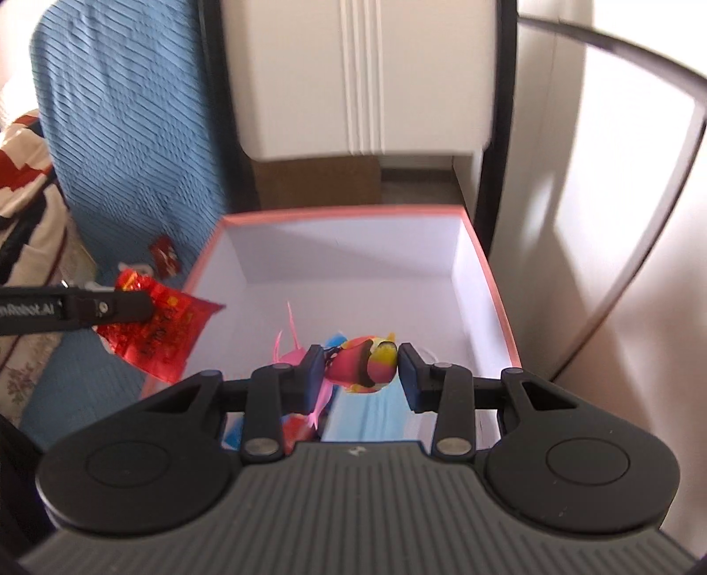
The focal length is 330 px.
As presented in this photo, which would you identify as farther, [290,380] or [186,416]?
[290,380]

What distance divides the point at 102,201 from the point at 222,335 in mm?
331

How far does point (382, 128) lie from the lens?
1.128ft

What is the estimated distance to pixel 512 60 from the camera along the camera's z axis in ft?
0.90

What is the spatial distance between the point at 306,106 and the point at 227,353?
0.31 meters

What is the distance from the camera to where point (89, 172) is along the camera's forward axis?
0.38m

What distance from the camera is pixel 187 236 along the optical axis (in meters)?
0.46

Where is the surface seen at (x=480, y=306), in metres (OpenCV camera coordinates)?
(0.128, 0.037, 0.331)

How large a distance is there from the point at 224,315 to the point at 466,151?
14.05 inches

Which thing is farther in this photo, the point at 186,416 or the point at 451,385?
the point at 451,385

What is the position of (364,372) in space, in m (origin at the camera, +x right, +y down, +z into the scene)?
(0.002, 0.042, 0.134)

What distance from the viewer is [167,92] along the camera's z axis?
12.01 inches

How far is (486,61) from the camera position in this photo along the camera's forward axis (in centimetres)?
28.6

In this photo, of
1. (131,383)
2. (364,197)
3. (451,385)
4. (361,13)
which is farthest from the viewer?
(364,197)

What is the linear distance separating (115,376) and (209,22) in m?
0.47

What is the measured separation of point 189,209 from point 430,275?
1.180 feet

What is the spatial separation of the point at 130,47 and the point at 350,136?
1.048ft

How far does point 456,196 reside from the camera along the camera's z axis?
119.4cm

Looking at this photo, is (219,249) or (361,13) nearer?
(361,13)

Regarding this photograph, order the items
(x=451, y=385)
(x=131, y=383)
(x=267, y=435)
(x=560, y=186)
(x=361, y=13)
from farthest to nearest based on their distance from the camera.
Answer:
(x=560, y=186), (x=131, y=383), (x=361, y=13), (x=451, y=385), (x=267, y=435)

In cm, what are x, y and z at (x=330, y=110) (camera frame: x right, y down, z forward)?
(-3.2, -17.8, 33.2)

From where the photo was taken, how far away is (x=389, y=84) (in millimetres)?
312

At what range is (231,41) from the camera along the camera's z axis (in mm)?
274
